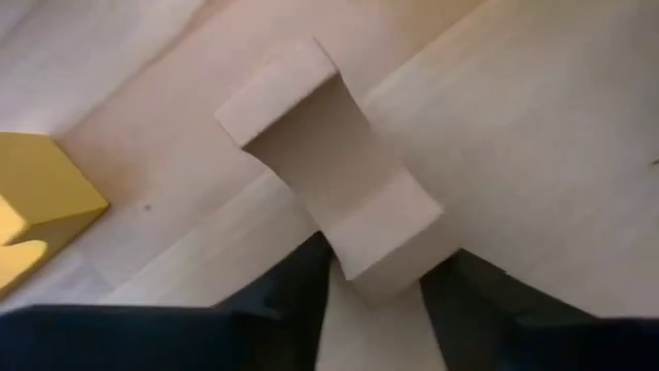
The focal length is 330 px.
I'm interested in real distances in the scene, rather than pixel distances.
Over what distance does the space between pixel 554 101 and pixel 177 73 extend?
0.385 feet

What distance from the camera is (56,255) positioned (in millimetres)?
108

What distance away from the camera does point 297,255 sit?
85 mm

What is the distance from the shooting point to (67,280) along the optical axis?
11.0 centimetres

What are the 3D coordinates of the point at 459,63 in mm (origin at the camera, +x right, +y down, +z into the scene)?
(39, -39, 102)

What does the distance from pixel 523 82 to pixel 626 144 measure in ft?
0.129

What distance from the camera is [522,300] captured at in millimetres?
63

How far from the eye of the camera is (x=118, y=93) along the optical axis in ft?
0.336

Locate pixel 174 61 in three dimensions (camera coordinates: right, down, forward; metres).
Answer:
(-0.048, -0.039, 0.101)

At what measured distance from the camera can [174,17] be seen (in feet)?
0.327

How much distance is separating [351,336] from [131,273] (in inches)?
3.01

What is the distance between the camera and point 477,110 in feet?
0.340

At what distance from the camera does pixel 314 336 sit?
0.267 ft

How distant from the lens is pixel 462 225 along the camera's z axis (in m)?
0.108

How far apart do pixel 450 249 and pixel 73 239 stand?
0.117 metres

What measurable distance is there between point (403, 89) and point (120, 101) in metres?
0.088

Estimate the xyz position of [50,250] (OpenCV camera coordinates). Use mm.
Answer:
(-88, 19, 103)

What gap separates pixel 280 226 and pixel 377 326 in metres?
0.047
